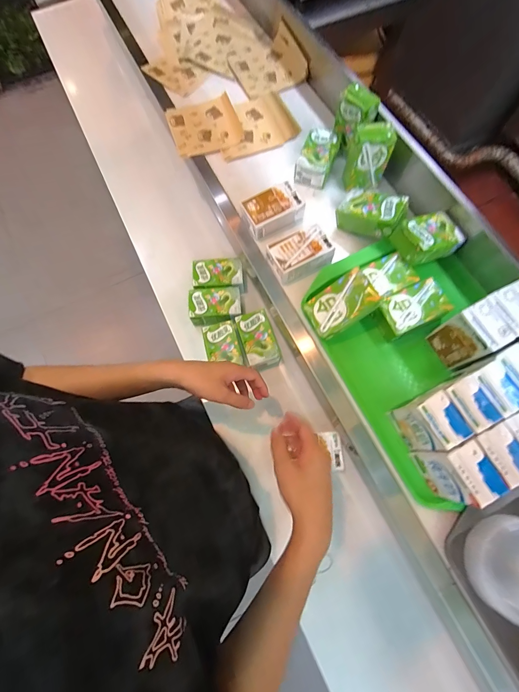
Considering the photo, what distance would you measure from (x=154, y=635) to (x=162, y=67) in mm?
1037

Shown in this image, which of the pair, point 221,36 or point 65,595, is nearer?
point 65,595

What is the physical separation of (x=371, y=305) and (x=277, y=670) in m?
0.438

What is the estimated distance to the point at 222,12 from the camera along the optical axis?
815 mm

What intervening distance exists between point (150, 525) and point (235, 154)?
0.696m

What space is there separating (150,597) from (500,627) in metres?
0.466

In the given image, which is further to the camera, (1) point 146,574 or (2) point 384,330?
(2) point 384,330

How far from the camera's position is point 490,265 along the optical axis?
57.9 centimetres

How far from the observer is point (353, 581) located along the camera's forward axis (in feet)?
1.777

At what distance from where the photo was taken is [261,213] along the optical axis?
1.872 ft

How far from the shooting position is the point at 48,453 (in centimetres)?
22.5

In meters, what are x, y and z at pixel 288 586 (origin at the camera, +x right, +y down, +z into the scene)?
(0.031, 0.251, 0.324)

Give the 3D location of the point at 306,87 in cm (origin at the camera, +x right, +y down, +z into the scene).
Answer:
(11.3, -62.3, 74.9)

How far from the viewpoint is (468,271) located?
0.600 m

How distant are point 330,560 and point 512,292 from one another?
50.9cm

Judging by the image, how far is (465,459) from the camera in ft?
1.199

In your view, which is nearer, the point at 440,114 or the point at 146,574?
the point at 146,574

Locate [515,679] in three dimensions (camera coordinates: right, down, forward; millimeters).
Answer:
(321, 419, 391)

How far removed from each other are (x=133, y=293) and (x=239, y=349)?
124.0 cm

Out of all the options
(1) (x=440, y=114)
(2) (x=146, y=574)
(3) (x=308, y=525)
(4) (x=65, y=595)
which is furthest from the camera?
(1) (x=440, y=114)

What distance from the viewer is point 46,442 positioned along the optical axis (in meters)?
0.228

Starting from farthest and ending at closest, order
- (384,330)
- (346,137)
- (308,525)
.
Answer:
(346,137)
(384,330)
(308,525)

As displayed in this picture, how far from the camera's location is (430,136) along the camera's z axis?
5.258ft
